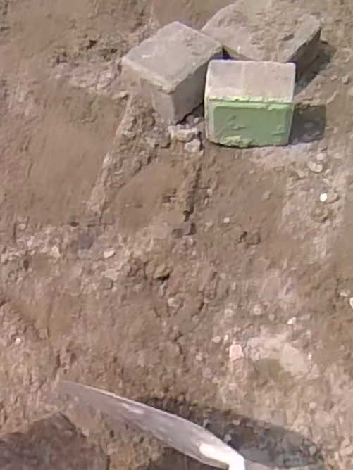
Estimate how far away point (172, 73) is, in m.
0.723
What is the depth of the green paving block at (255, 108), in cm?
70.2
